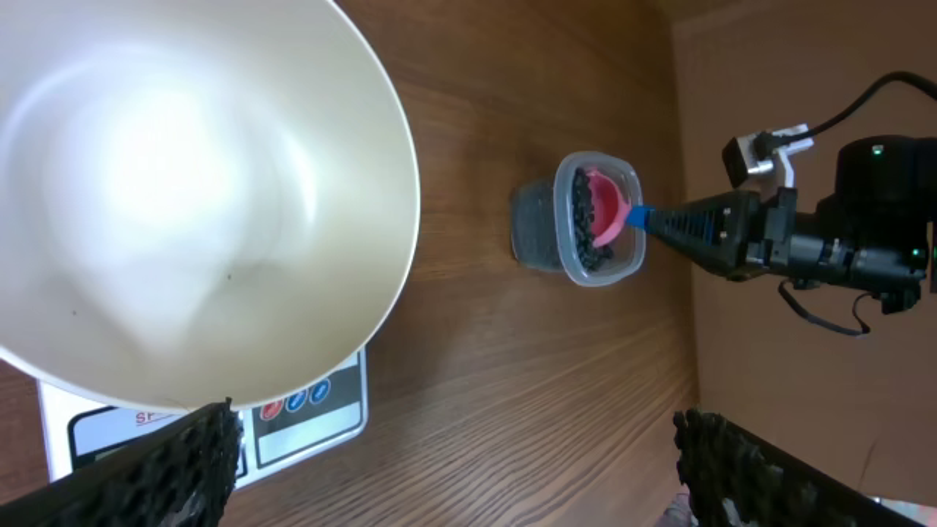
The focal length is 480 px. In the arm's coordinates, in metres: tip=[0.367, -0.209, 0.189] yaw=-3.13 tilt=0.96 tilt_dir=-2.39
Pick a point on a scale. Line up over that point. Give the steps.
Scale: at (300, 425)
Where the gripper would land: (235, 381)
Error right in the image ≈ 0.066 m
Error up in the image ≈ -0.035 m
Image right, in the arm's axes = (cos(yaw), sin(yaw)) = (cos(-3.13), sin(-3.13)) = (-1.000, -0.012)
Image up, in the arm's axes = (-sin(yaw), cos(yaw)) = (0.012, -1.000)
Move = error right · image right + error up · image up = 0.066 · (-1.000, -0.012) + (-0.035) · (0.012, -1.000) = (-0.066, 0.034) m
Target = tip + move = (0.367, -0.209) + (-0.066, 0.034) = (0.301, -0.175) m
Length of the move = √((-0.066)² + 0.034²) = 0.074 m
Already lined up (within 0.02 m)? 0.074 ≥ 0.02, so no
